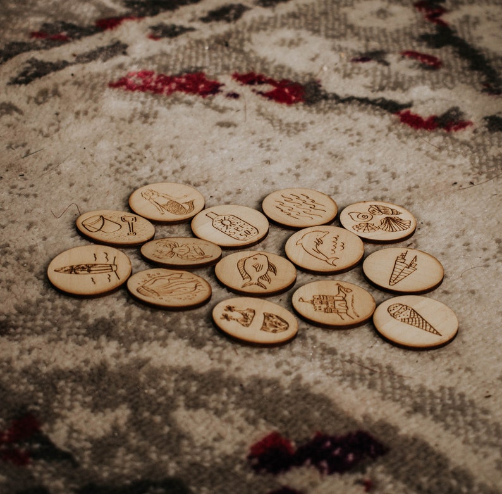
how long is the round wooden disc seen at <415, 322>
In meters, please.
0.040
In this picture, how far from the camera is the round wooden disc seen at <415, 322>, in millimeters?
416
